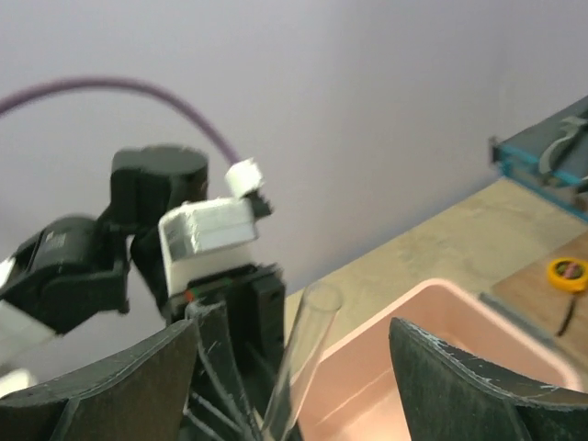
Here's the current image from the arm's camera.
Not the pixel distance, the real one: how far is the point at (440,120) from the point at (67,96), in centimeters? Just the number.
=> 62
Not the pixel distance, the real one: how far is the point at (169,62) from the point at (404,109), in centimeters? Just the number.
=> 41
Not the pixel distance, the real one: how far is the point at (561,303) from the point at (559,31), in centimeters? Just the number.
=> 41
